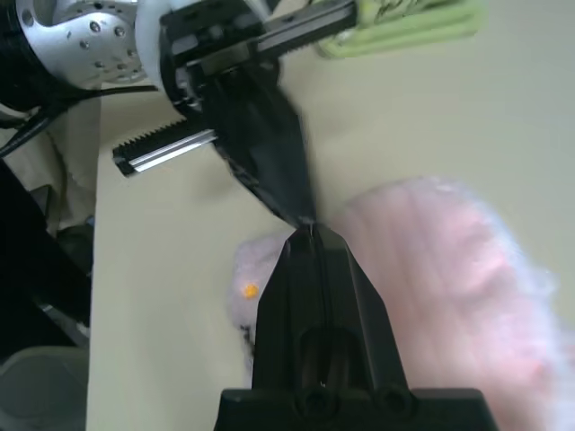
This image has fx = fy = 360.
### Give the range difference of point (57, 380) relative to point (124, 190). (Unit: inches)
~2.1in.

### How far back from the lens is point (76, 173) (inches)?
~47.6in.

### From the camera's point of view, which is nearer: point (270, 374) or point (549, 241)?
Point (270, 374).

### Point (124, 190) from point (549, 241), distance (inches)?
~11.0in.

